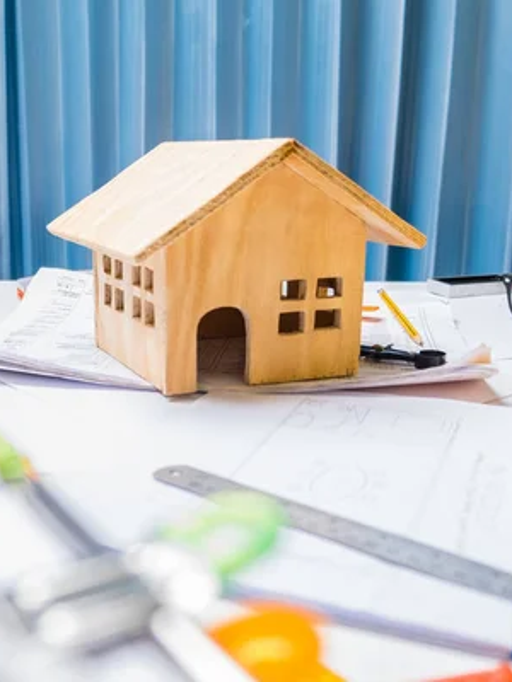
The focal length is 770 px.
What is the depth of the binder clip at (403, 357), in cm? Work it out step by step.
Edges: (359, 353), (446, 361)
Physical span across the line of sight: about 8.0 cm
Span in the image = sqrt((446 - 359)^2 + (361 - 353)^2) = 87 px
Distance = focal length * physical span / span in the image = 770 * 8.0 / 87 = 70.8 cm
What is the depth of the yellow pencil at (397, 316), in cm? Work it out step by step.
Edges: (377, 289), (422, 345)
Physical span across the line of sight: about 7.7 cm
Span in the image = sqrt((422 - 377)^2 + (345 - 289)^2) = 72 px
Distance = focal length * physical span / span in the image = 770 * 7.7 / 72 = 82.3 cm
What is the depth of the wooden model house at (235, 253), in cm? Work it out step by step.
Edges: (51, 234), (424, 236)
Physical span across the line of sight: about 30.8 cm
Span in the image = sqrt((424 - 51)^2 + (236 - 234)^2) = 373 px
Distance = focal length * physical span / span in the image = 770 * 30.8 / 373 = 63.6 cm
